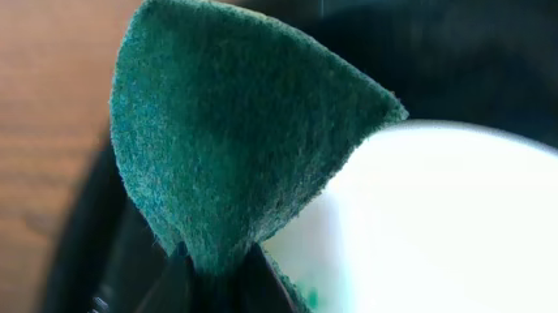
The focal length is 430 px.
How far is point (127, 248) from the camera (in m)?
0.16
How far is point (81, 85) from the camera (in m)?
0.20
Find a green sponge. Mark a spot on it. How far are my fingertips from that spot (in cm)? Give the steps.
Where the fingertips would meet: pixel (212, 265), depth ~ 9.5 cm
Green sponge: pixel (247, 110), depth ~ 8.4 cm
Ahead = object depth - fingertip depth = 8.4 - 9.5 = -1.1 cm
Right of the fingertips ~ 0.7 cm
Down from the fingertips ~ -3.5 cm
Straight-line distance = sqrt(ahead**2 + right**2 + down**2) = sqrt((-1.1)**2 + 0.7**2 + (-3.5)**2) = 3.7 cm
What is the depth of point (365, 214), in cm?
15.9
